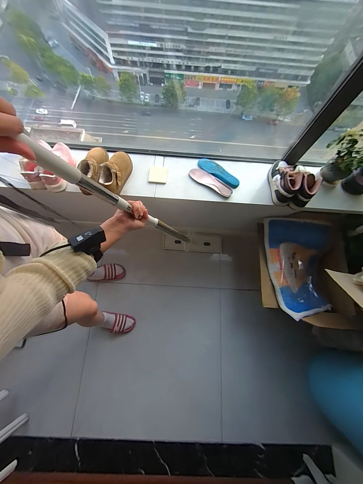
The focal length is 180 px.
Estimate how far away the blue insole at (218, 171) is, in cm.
91.3
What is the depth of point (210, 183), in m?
0.888
